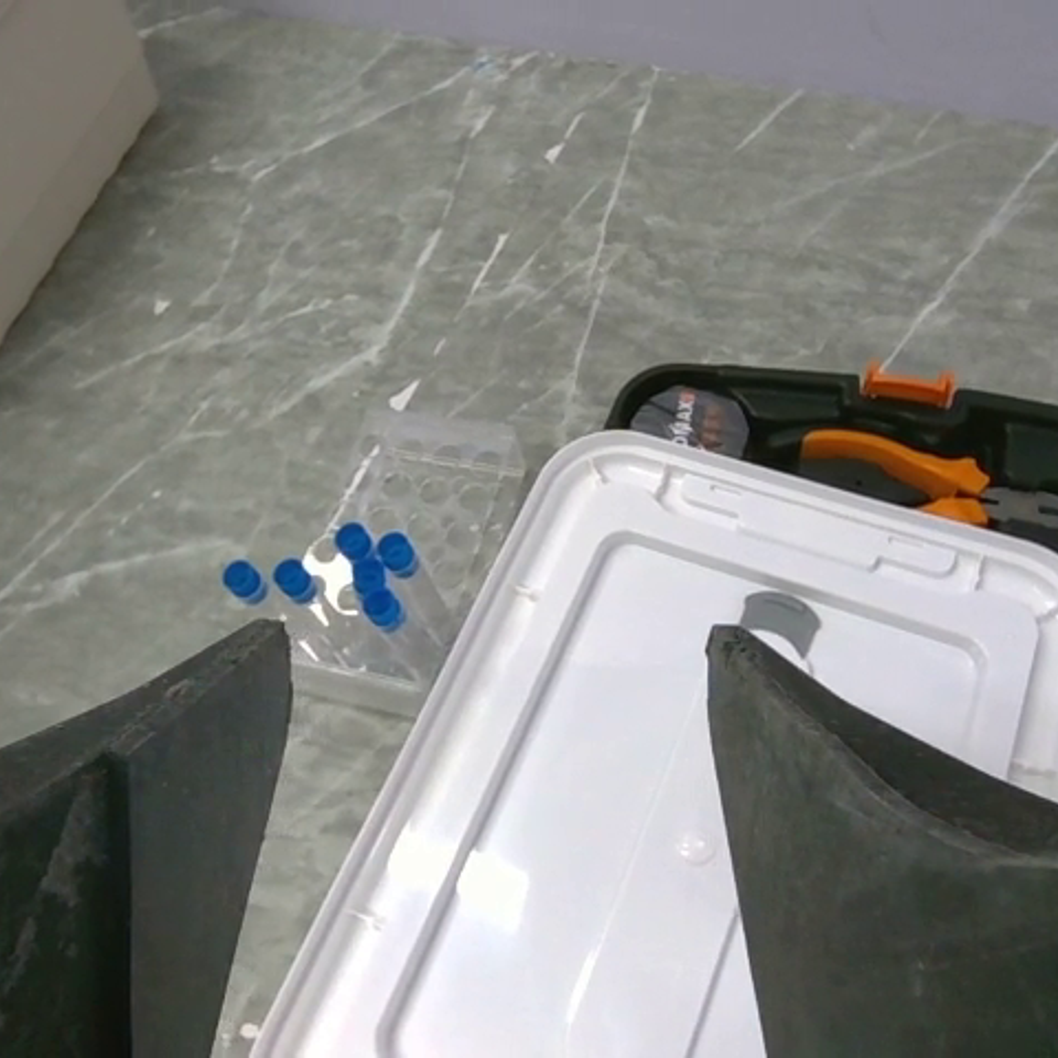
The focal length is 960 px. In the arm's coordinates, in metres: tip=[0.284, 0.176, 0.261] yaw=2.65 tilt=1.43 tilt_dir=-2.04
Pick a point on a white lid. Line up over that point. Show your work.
White lid: pixel (530, 920)
Spot straight below the gripper: (624, 902)
Offset right in the picture: about -0.033 m
Offset up in the picture: about -0.005 m
Picture right, in the arm's axes = (cos(yaw), sin(yaw)) = (cos(2.65), sin(2.65)) = (-0.882, 0.472)
Picture up, in the arm's axes = (-sin(yaw), cos(yaw)) = (-0.472, -0.882)
Move = offset right * picture right + offset up * picture up = -0.033 * (-0.882, 0.472) + (-0.005) * (-0.472, -0.882) = (0.031, -0.011) m
Goal = tip + move = (0.284, 0.176) + (0.031, -0.011) = (0.315, 0.165) m
Distance to move = sqrt(0.031^2 + (-0.011)^2) = 0.033 m
Lined up already (within 0.02 m)? 0.033 >= 0.02, so no
